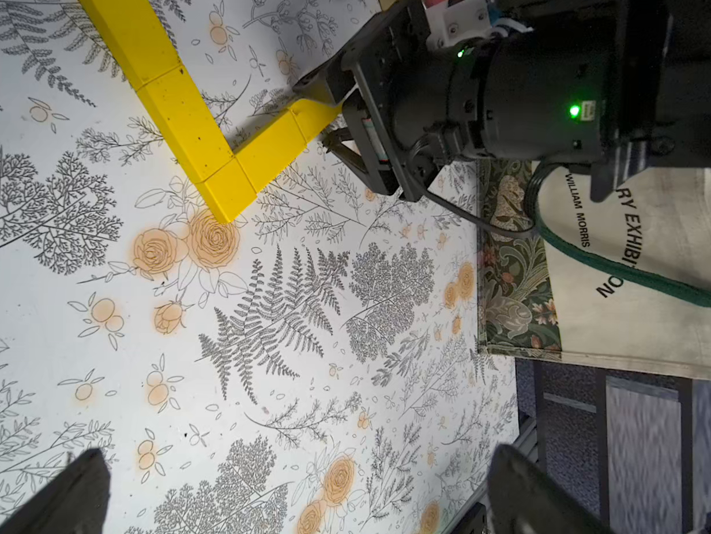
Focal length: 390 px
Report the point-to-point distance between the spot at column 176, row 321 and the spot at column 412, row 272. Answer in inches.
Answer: 10.5 inches.
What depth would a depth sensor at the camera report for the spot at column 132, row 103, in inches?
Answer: 8.1 inches.
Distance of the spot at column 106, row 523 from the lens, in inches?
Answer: 8.3 inches.
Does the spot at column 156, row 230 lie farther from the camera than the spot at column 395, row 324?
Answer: No.
